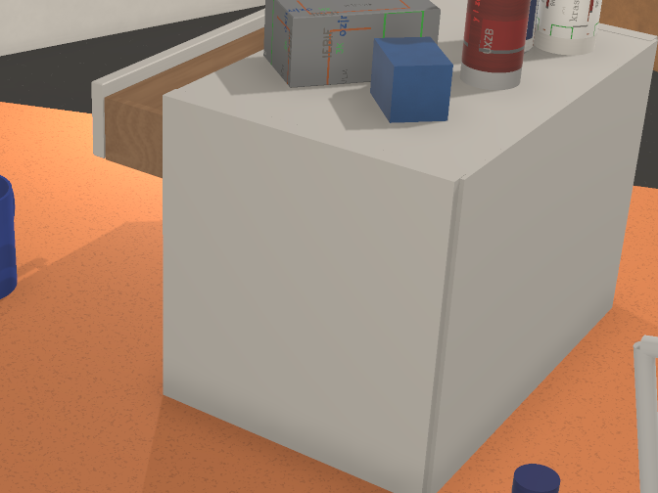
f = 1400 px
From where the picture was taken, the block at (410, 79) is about 106 centimeters away.
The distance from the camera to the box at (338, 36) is 112 centimeters.
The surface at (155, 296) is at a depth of 138 centimeters.
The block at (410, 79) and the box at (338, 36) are 9 centimeters apart.
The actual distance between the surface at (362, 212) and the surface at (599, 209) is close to 33 centimeters.
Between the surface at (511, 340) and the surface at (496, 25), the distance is 26 centimeters.
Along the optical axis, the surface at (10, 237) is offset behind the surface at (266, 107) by 26 centimeters.
